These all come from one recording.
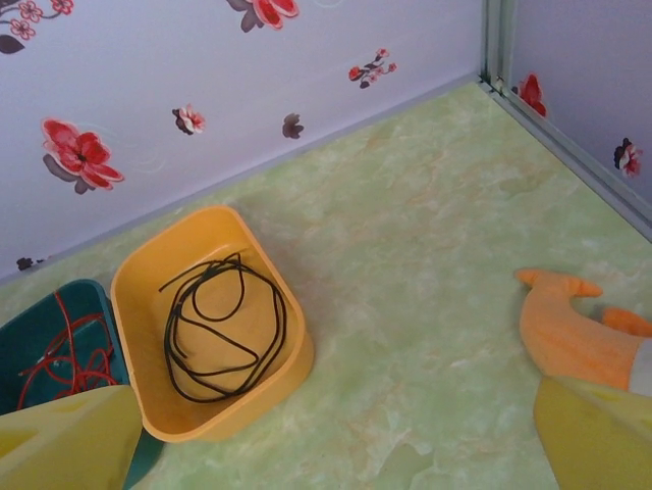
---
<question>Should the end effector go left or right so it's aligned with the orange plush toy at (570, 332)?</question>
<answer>right</answer>
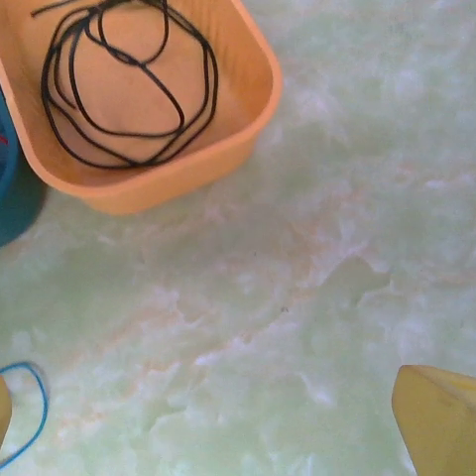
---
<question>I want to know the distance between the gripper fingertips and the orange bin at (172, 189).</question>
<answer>6.8 in</answer>
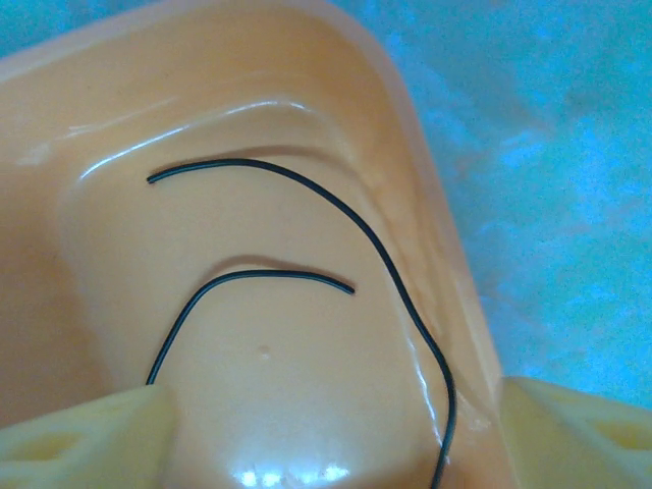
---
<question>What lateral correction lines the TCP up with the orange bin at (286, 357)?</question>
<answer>left: 0.8 in</answer>
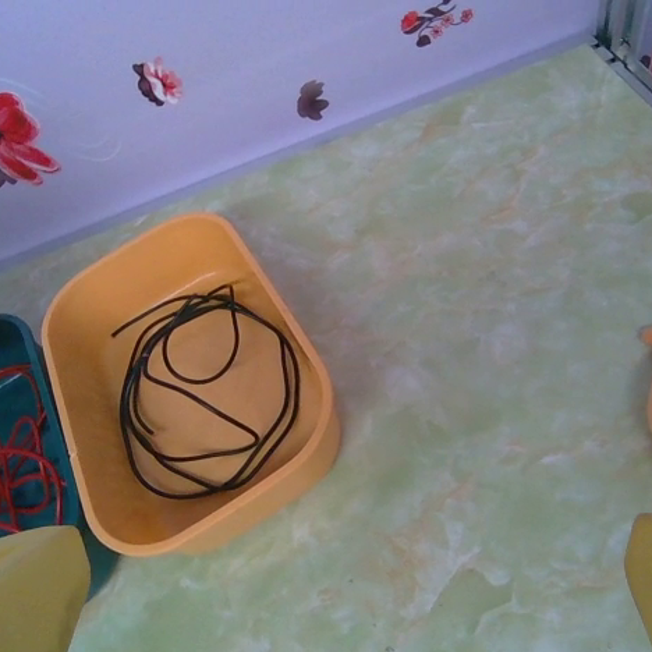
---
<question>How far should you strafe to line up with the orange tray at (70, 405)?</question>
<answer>left: 7.4 in</answer>
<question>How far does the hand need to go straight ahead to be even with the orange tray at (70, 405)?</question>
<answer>9.6 in</answer>
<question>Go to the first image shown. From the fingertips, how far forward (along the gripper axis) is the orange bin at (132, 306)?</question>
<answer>12.0 in</answer>
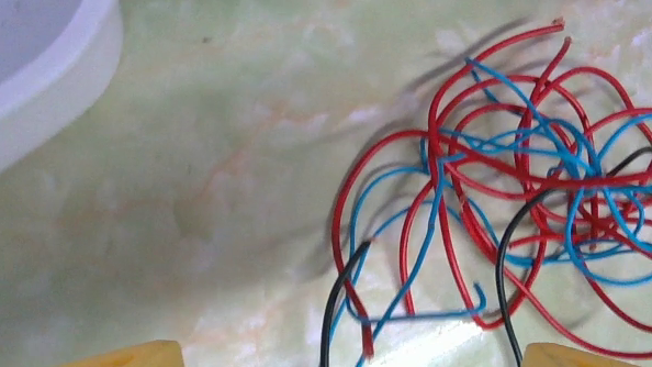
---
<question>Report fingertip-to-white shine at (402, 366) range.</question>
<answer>4.1 in</answer>
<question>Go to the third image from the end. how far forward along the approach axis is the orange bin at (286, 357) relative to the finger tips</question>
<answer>2.9 in</answer>
